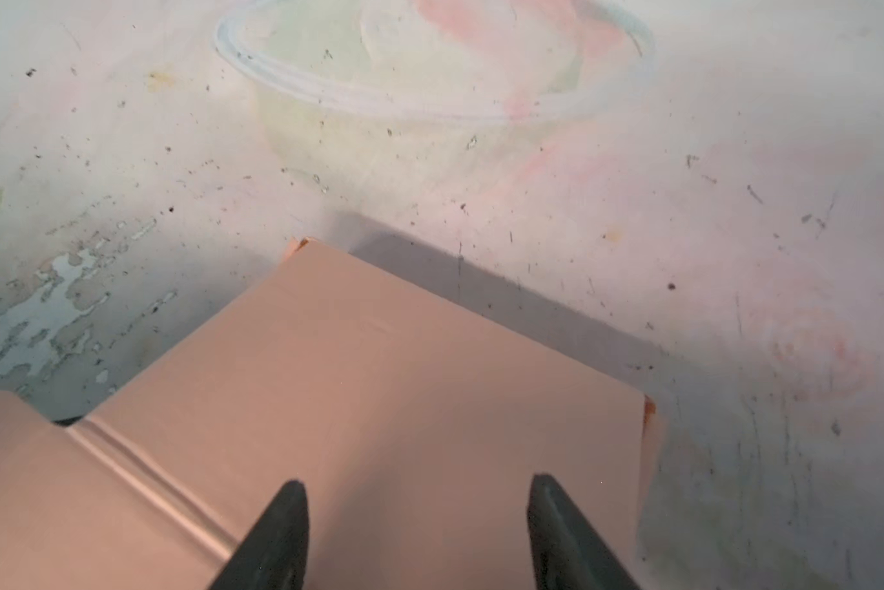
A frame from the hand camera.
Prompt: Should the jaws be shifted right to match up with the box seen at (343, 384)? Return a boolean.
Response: false

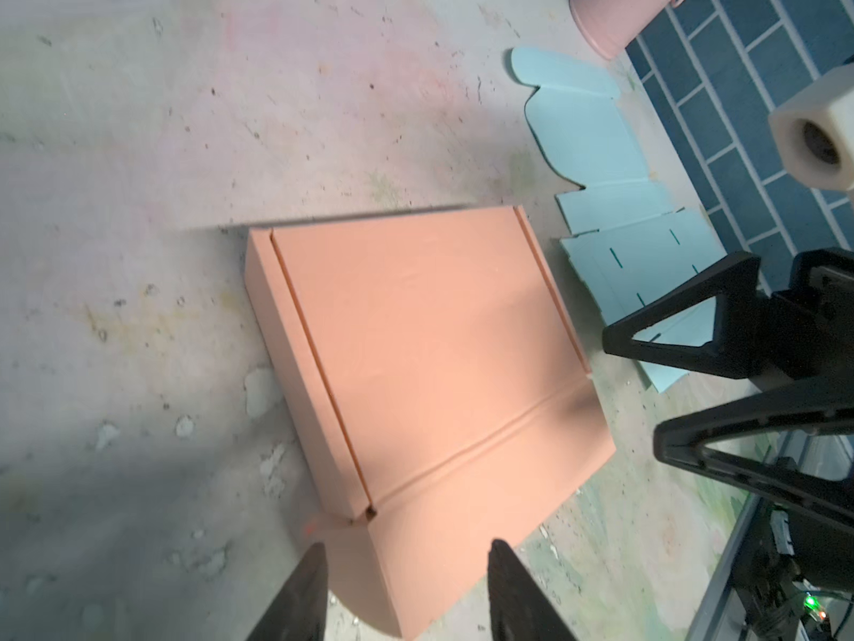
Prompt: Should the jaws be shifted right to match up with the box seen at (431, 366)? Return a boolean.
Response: true

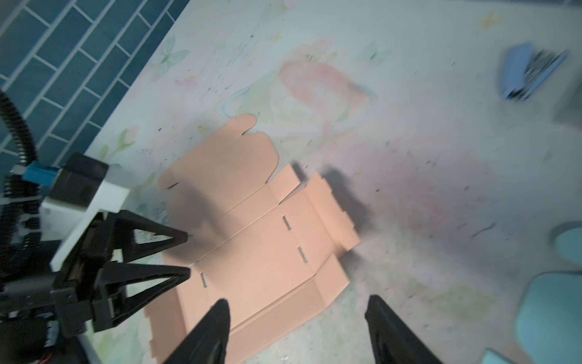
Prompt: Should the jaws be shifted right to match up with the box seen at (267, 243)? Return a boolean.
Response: false

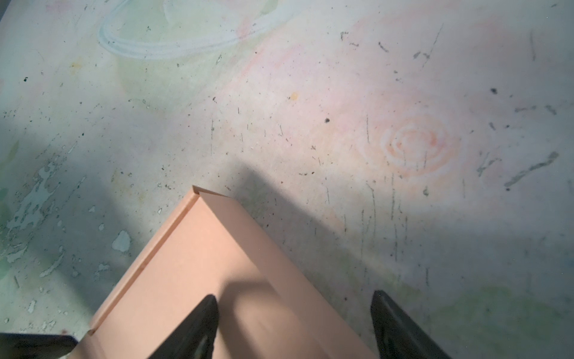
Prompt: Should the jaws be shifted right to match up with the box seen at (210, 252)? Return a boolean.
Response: false

